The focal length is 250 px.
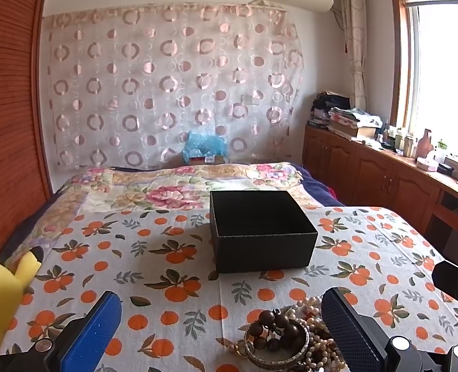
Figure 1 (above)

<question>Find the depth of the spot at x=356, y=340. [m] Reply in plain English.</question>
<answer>0.07 m or so.</answer>
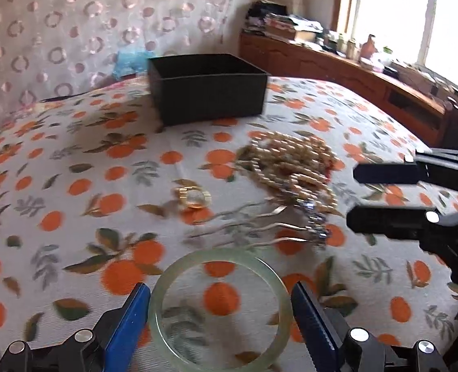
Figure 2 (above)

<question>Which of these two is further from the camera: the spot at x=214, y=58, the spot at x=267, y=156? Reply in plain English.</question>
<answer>That's the spot at x=214, y=58.</answer>
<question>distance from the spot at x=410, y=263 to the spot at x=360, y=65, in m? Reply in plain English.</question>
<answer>About 1.53 m.</answer>
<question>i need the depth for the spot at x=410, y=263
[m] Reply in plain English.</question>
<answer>The camera is 0.16 m from the spot at x=410, y=263.</answer>
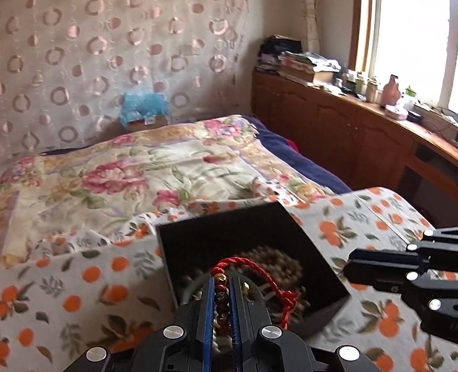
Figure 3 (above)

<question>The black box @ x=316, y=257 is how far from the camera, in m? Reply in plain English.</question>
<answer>Maybe 0.20 m.</answer>
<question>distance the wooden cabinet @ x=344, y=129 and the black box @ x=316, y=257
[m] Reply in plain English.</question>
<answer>They're about 1.43 m apart.</answer>
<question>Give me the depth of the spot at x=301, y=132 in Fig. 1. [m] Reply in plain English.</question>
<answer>2.33 m from the camera.</answer>
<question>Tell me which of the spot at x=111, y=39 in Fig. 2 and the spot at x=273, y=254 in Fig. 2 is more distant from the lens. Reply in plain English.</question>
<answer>My answer is the spot at x=111, y=39 in Fig. 2.</answer>
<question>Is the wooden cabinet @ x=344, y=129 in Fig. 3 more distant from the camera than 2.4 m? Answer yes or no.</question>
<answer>no</answer>
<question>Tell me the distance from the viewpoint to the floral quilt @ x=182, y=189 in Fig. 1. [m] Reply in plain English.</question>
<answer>The floral quilt @ x=182, y=189 in Fig. 1 sits about 1.27 m away.</answer>
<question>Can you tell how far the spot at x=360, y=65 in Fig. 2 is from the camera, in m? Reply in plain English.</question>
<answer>It's about 1.26 m away.</answer>
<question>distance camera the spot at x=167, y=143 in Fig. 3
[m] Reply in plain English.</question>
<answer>The camera is 1.19 m from the spot at x=167, y=143 in Fig. 3.</answer>
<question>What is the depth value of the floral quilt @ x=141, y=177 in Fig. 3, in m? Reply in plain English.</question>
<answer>That's 0.93 m.</answer>
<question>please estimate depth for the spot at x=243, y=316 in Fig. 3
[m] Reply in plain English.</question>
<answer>0.08 m or so.</answer>
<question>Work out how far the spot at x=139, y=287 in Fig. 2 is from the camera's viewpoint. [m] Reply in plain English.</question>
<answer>Around 0.10 m.</answer>
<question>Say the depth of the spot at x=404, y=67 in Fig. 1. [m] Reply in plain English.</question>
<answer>About 1.51 m.</answer>
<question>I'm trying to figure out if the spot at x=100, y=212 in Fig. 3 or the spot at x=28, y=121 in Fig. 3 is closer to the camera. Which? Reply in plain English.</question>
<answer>It's the spot at x=100, y=212 in Fig. 3.</answer>
